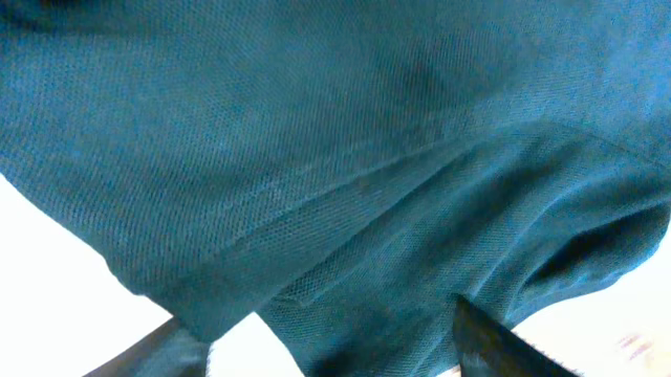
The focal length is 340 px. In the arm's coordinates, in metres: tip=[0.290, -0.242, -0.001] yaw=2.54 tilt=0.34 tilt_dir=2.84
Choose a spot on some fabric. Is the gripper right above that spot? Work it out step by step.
Fabric: pixel (322, 162)
Spot straight below the gripper: (324, 293)
Error right in the image ≈ -0.001 m
Error up in the image ≈ 0.042 m
Image right, in the arm's axes = (cos(yaw), sin(yaw)) = (cos(2.54), sin(2.54)) = (-0.824, 0.566)
Image up, in the arm's axes = (-sin(yaw), cos(yaw)) = (-0.566, -0.824)
Move = error right × image right + error up × image up = -0.001 × (-0.824, 0.566) + 0.042 × (-0.566, -0.824) = (-0.023, -0.035) m
Target = tip + move = (0.290, -0.242) + (-0.023, -0.035) = (0.267, -0.277) m
Distance to move = √((-0.023)² + (-0.035)²) = 0.042 m
Lined up (within 0.02 m)? 0.042 ≥ 0.02, so no
